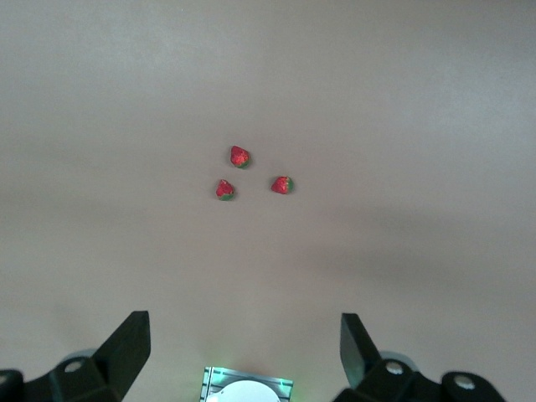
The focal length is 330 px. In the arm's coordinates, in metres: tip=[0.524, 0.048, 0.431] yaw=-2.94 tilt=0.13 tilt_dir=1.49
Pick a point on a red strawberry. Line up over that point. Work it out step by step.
Red strawberry: at (283, 184)
Spot straight below the gripper: (270, 176)
Error right in the image ~ 0.023 m
Error up in the image ~ -0.013 m
Image right, in the arm's axes = (cos(yaw), sin(yaw)) = (cos(-2.94), sin(-2.94)) = (-0.980, -0.200)
Image up, in the arm's axes = (-sin(yaw), cos(yaw)) = (0.200, -0.980)
Move = error right * image right + error up * image up = 0.023 * (-0.980, -0.200) + (-0.013) * (0.200, -0.980) = (-0.025, 0.008) m
Target = tip + move = (0.524, 0.048) + (-0.025, 0.008) = (0.499, 0.056) m
Length of the move = sqrt((-0.025)**2 + 0.008**2) = 0.026 m
Lined up already (within 0.02 m)? 0.026 >= 0.02, so no
